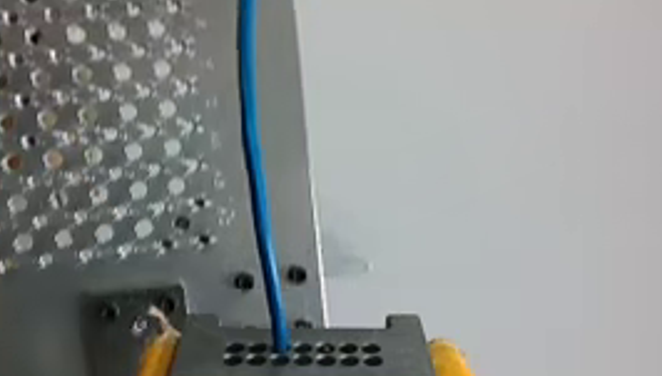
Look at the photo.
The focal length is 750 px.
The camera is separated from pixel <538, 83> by 44.1 cm.
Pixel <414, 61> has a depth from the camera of 42.3 cm.
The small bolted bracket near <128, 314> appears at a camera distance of 38.0 cm.
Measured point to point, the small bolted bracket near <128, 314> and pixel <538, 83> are 26.3 cm apart.
